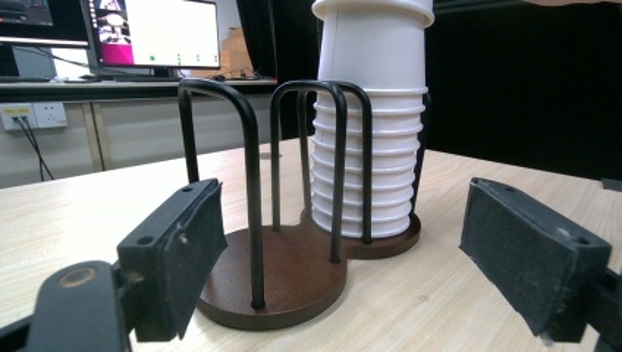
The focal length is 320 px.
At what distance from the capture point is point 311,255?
227mm

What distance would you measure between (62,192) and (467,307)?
1.389 feet

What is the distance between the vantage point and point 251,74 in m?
2.228

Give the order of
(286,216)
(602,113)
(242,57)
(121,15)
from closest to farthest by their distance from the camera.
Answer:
(286,216) < (602,113) < (121,15) < (242,57)

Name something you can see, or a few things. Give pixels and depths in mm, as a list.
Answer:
- holder (279, 276): 205 mm
- lit monitor (157, 34): 1606 mm

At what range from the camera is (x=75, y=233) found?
0.272 meters

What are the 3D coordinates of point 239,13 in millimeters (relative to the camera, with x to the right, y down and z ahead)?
(-454, -1032, 2009)

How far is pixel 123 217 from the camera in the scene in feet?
0.996

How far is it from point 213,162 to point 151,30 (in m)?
1.444

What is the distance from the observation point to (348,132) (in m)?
0.226

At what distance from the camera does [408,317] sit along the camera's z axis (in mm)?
186

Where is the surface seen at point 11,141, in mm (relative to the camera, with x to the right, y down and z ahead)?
(-1076, -125, 1132)

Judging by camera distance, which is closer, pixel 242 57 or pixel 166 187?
pixel 166 187

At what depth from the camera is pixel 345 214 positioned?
0.813 ft

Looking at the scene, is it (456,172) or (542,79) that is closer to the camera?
(456,172)

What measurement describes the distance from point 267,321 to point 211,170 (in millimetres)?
327

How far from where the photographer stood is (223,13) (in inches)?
80.33

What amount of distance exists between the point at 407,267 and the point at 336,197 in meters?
0.082
